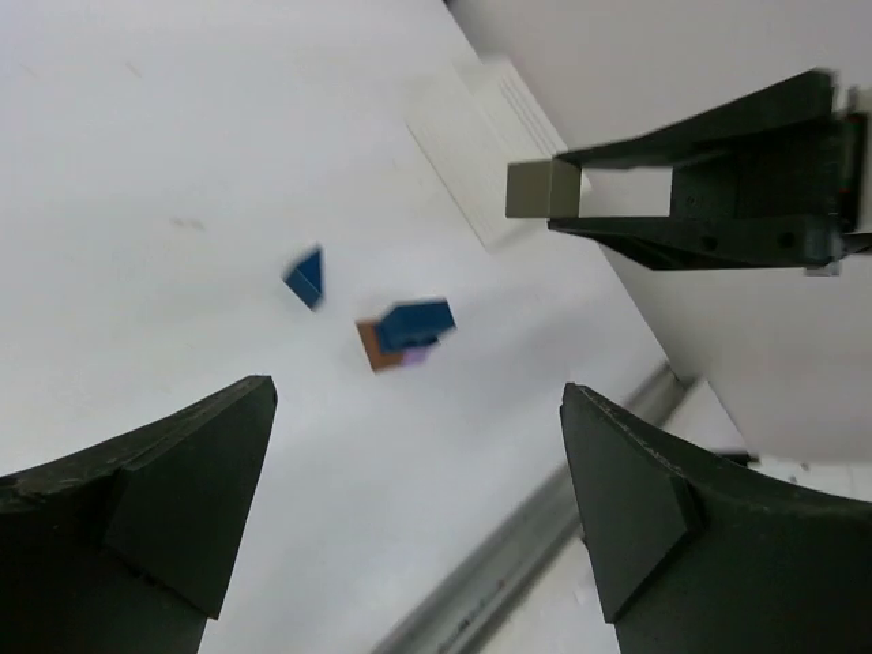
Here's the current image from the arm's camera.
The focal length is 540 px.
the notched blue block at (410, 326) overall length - 71 mm.
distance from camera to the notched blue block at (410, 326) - 471 mm.
